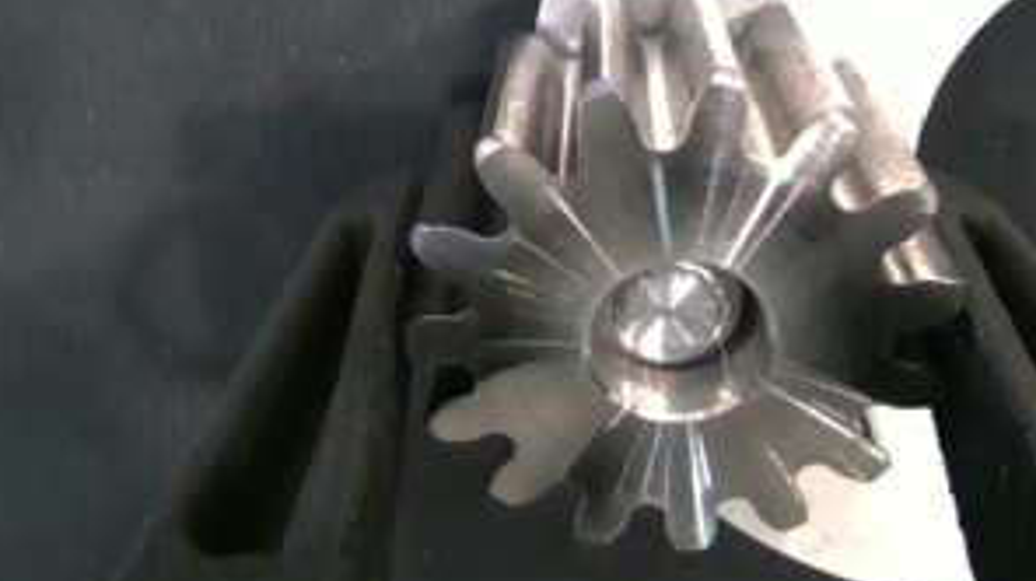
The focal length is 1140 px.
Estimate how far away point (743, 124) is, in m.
0.093
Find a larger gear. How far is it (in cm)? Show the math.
Location: (712, 274)
Edges: (582, 497), (797, 25)
Size in pixels = √((797 − 582)² + (497 − 25)²) = 519 px
Real size ≈ 5.0 cm
Depth = focal length × real size / size in pixels = 1140 × 5.0 / 519 = 11.0 cm
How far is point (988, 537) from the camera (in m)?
0.094
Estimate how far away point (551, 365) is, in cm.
10.4
